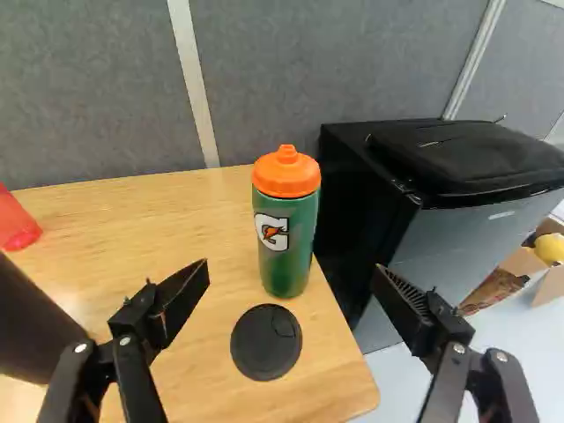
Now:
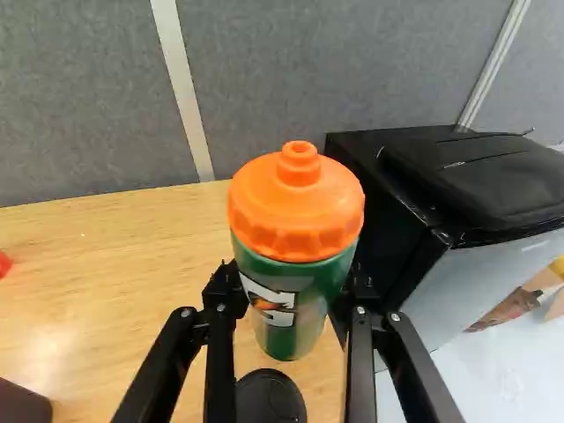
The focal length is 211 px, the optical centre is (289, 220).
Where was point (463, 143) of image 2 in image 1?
[439, 127]
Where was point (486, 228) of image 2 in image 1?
[452, 192]
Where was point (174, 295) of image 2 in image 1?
[190, 253]
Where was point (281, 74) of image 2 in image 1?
[280, 70]
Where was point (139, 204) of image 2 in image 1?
[153, 186]
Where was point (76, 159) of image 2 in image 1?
[97, 144]
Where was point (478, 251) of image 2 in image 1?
[447, 214]
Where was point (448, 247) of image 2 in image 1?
[420, 207]
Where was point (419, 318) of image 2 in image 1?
hidden
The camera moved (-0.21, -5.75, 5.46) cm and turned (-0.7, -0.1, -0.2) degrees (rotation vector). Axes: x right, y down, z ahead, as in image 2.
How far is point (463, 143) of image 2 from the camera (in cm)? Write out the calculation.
Same point in image 1: (439, 127)
Lens distortion: small
Without the rotation = (439, 127) rotated by (0.7, 0.1, 0.2) degrees = (441, 124)
Parallax in x = 441 − 463 = -22 px
Pixels from centre = 441 − 289 = 152 px
Depth = (focal length × move right − pixels from centre × move ahead) ÷ parallax = (211 × (-0.21) − 152 × 5.46) ÷ (-22) = (-44.31 − 829.92) ÷ (-22) = -874.23 ÷ (-22) = 39.7 cm
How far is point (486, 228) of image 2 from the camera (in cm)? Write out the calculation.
Same point in image 1: (452, 192)
Lens distortion: small
Without the rotation = (452, 192) rotated by (0.7, 0.1, 0.2) degrees = (453, 190)
Parallax in y = 190 − 228 = -38 px
Pixels from centre = 190 − 220 = -30 px
Depth = (focal length × move down − pixels from centre × move ahead) ÷ parallax = (211 × (-5.75) − (-30) × 5.46) ÷ (-38) = (-1213.25 − (-163.8)) ÷ (-38) = -1049.45 ÷ (-38) = 27.6 cm
